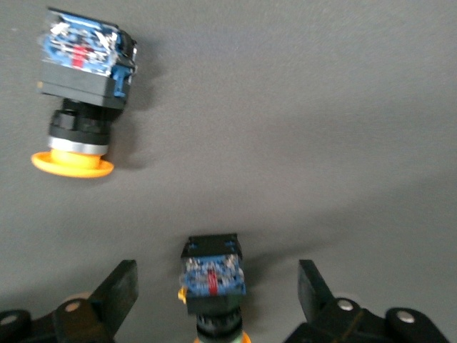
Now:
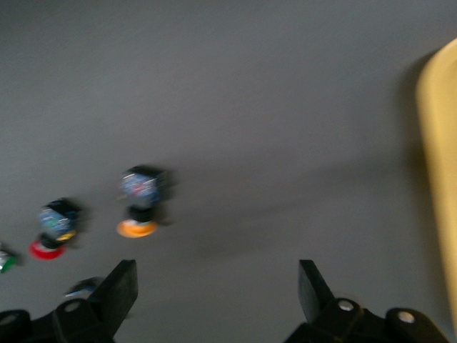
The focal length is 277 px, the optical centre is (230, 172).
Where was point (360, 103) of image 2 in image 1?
out of view
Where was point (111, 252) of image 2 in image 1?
[13, 241]
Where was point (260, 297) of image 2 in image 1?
hidden
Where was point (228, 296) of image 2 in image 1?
[257, 315]
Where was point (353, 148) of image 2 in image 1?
out of view
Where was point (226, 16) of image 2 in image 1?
out of view
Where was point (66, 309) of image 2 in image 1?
on the gripper
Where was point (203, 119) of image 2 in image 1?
out of view
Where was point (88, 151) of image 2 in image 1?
out of view
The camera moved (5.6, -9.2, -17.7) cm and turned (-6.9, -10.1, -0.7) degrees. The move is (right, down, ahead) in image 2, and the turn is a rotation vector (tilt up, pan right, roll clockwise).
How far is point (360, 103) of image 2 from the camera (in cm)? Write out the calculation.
In image 1: out of view, so can't triangulate
Depth by eye ≈ 26.8 cm
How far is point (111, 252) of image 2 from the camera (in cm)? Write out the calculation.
In image 1: (13, 241)
Lens distortion: small
With the camera's turn undone = (13, 241) rotated by (6.9, 10.1, 0.7) degrees = (86, 199)
Parallax in y = 199 − 252 = -53 px
Pixels from centre = 199 − 172 = 27 px
Depth = (focal length × move down − pixels from centre × move ahead) ÷ parallax = (277 × (-9.2) − 27 × (-17.7)) ÷ (-53) = (-2548.4 − (-477.9)) ÷ (-53) = -2070.5 ÷ (-53) = 39.1 cm
